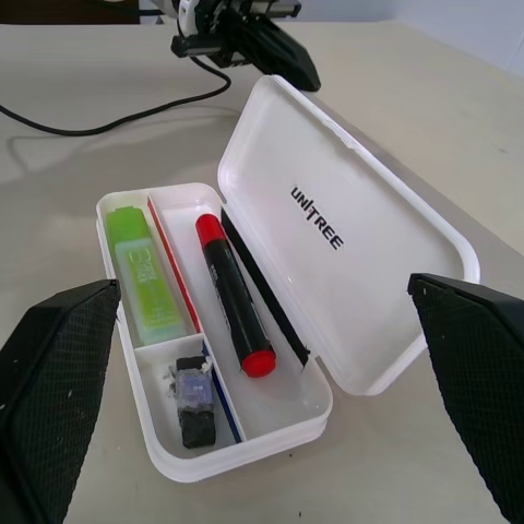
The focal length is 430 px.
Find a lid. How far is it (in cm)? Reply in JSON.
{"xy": [336, 231], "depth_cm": 22.0}
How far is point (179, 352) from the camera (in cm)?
22.6
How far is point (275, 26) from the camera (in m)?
0.32
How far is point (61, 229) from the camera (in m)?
0.30
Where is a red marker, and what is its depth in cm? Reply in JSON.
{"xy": [251, 344], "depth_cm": 21.6}
